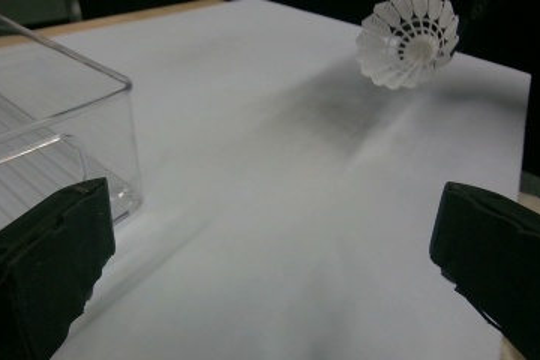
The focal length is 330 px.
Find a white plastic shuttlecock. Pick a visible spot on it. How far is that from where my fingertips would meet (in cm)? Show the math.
Where the fingertips would meet: at (269, 201), depth ≈ 11.4 cm
White plastic shuttlecock: at (408, 38), depth ≈ 24.2 cm
Forward = object depth − fingertip depth = 24.2 − 11.4 = 12.8 cm
Right of the fingertips ≈ 11.5 cm
Down from the fingertips ≈ -11.4 cm
Straight-line distance = √(forward² + right² + down²) = √(12.8² + 11.5² + (-11.4)²) = 20.6 cm
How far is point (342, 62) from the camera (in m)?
0.43
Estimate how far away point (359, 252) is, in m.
0.19
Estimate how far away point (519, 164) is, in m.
0.28
